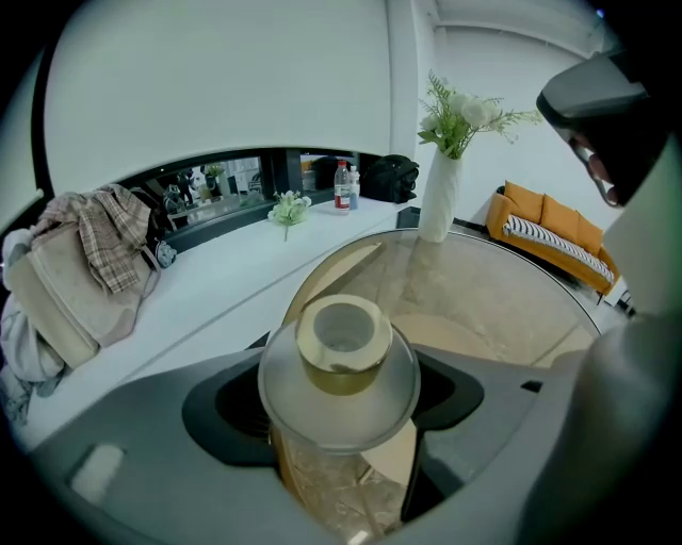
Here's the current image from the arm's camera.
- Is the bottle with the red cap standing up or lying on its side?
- The bottle with the red cap is standing upright.
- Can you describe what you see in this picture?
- Your gripper is over a round table, with a pale round object with a gold-coloured cylindrical top between its jaws, while a white vase of flowers, a white ledge with clothes and bottles, and an orange sofa are in view around it.
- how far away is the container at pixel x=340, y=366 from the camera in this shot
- 6.3cm
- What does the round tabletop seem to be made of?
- Clear glass
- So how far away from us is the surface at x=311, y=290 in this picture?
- 24.1cm
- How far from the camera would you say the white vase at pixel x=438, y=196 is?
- 27.8cm
